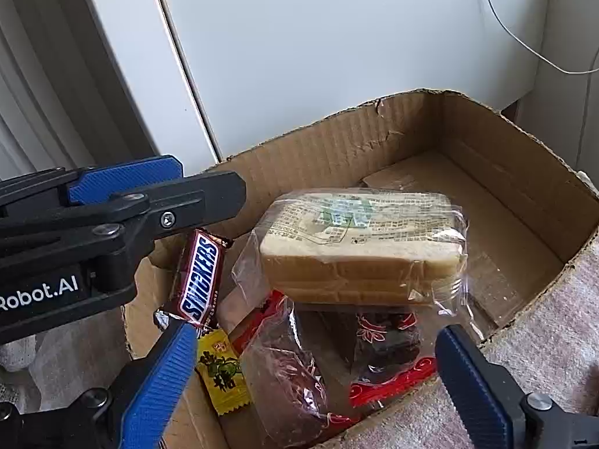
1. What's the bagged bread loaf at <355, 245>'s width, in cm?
About 10.5 cm.
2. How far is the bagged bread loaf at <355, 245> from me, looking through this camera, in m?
About 0.167 m.
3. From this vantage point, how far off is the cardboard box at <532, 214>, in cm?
About 22.0 cm.
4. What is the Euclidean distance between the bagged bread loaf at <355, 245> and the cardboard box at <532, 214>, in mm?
About 147 mm.
